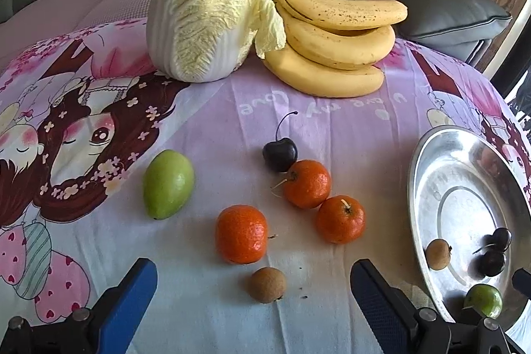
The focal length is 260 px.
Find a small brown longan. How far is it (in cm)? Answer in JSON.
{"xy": [268, 284], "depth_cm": 15.3}
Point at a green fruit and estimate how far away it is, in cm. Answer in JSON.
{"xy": [168, 183], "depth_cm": 17.3}
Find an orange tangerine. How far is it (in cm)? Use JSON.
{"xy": [242, 234], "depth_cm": 15.7}
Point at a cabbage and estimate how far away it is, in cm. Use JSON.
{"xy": [208, 1], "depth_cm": 15.4}
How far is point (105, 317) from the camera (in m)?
0.067
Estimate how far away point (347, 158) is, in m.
0.221
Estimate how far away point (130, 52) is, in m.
0.286
